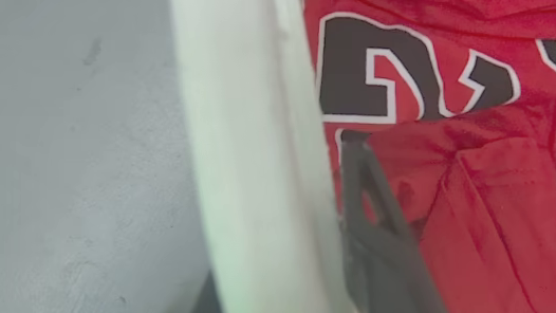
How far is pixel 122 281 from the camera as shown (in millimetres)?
255

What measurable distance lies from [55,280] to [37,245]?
0.018 meters

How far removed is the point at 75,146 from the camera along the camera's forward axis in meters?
0.247

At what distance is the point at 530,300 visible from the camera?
207 millimetres

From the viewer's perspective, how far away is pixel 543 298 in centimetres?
20.6

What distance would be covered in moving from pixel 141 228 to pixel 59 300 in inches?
1.88

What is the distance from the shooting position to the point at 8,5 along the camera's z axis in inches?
9.70

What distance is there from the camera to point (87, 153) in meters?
0.247

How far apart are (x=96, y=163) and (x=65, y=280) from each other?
0.183ft

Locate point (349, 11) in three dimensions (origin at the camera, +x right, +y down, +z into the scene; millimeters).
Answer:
(32, -66, 228)

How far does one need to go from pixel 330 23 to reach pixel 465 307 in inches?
5.29

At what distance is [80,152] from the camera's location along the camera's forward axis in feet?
0.812

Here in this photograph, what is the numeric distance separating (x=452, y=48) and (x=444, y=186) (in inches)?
2.40

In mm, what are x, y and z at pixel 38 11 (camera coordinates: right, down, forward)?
(-111, -67, 246)

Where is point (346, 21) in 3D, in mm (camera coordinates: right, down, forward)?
(30, -60, 227)

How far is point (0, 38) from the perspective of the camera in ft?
0.810

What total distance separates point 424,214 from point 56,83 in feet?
0.584

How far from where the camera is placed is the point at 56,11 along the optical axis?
0.246 meters
